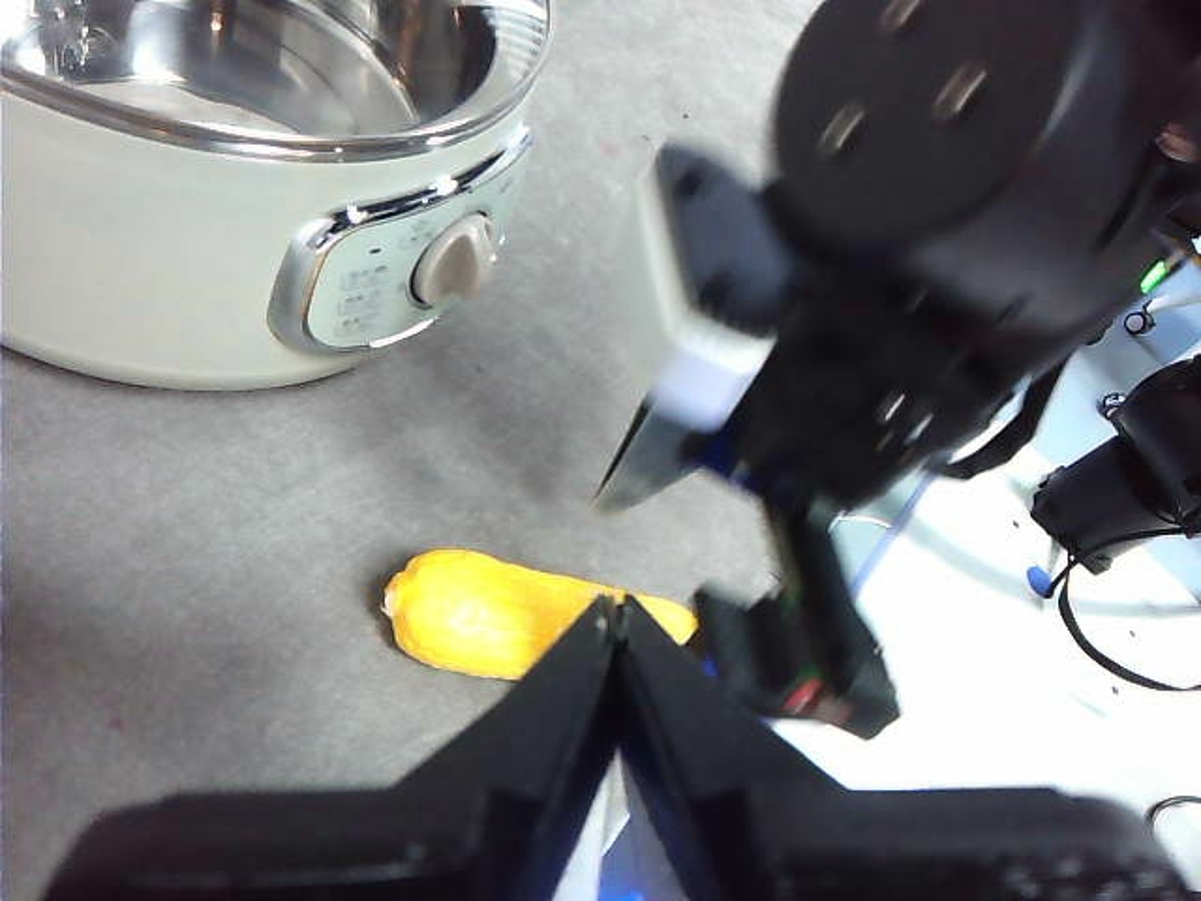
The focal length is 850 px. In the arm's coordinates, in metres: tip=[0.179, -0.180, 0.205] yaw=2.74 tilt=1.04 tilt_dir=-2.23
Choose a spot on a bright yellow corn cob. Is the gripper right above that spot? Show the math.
Bright yellow corn cob: at (490, 616)
Spot straight below the gripper: (375, 868)
Error right in the picture ~ 0.022 m
Error up in the picture ~ 0.080 m
Picture right, in the arm's axes = (cos(yaw), sin(yaw)) = (cos(2.74), sin(2.74)) = (-0.920, 0.391)
Picture up, in the arm's axes = (-sin(yaw), cos(yaw)) = (-0.391, -0.920)
Move = error right * picture right + error up * picture up = 0.022 * (-0.920, 0.391) + 0.080 * (-0.391, -0.920) = (-0.052, -0.065) m
New position = tip + move = (0.179, -0.180) + (-0.052, -0.065) = (0.127, -0.245) m
Length of the move = sqrt((-0.052)**2 + (-0.065)**2) = 0.083 m
Lined up (within 0.02 m)? 0.083 >= 0.02, so no
